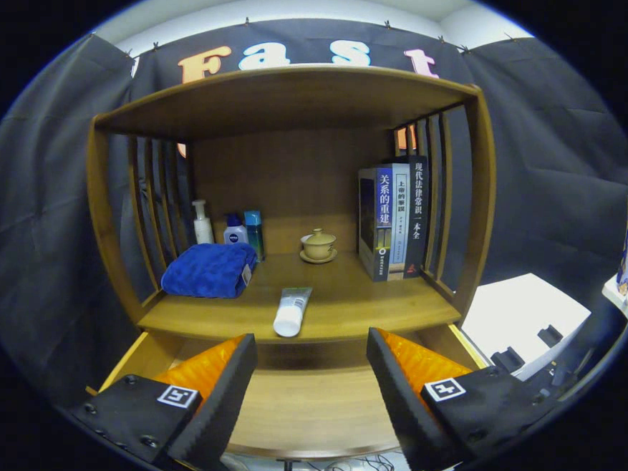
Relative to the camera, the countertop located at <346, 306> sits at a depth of 35.2 cm.
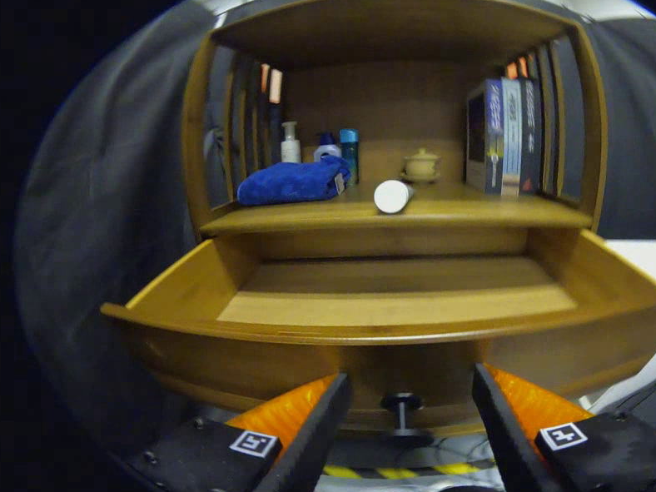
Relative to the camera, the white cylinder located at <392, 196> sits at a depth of 29.4 cm.
